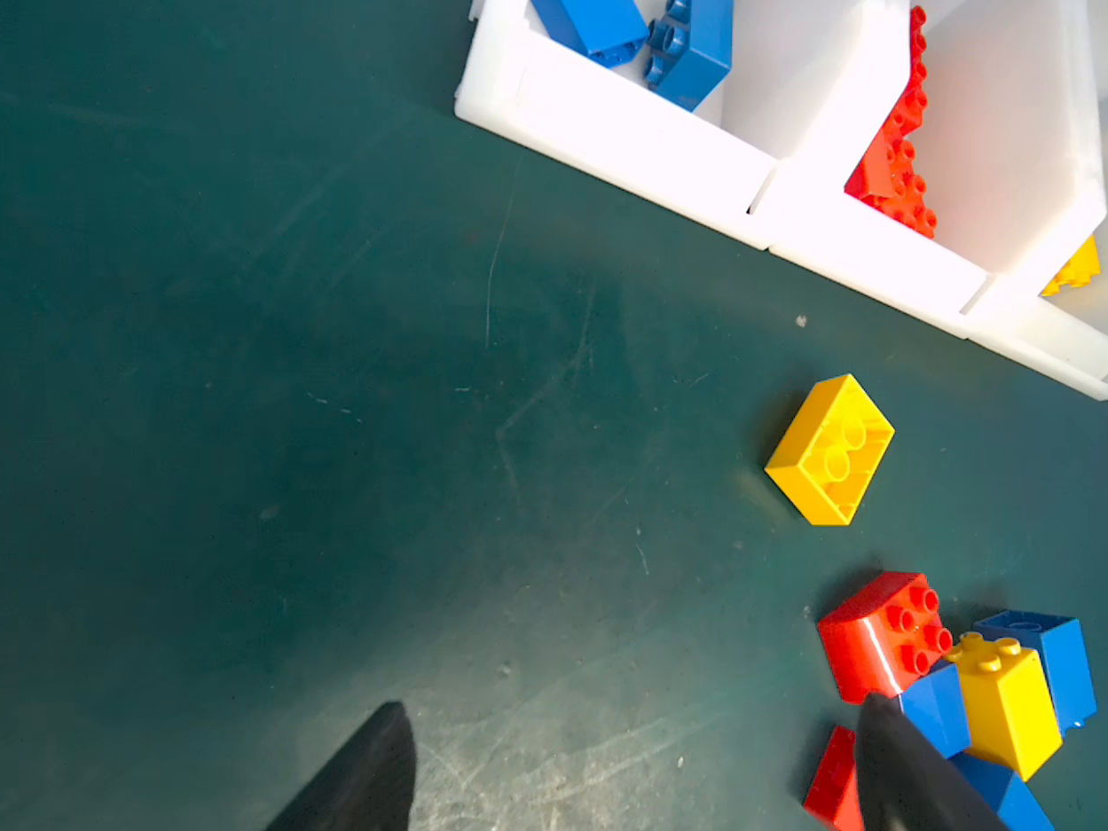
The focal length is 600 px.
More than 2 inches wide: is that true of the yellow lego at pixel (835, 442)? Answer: no
